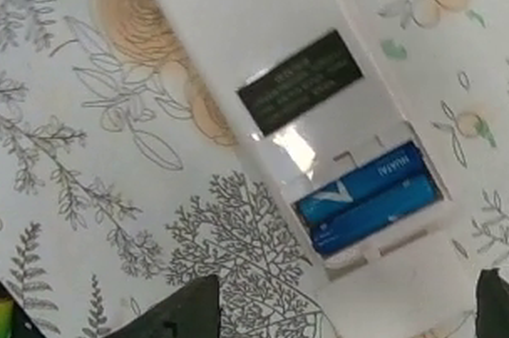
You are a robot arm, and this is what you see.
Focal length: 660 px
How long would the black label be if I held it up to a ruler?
3.6 centimetres or so.
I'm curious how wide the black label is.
Around 1.7 centimetres, I'd say.
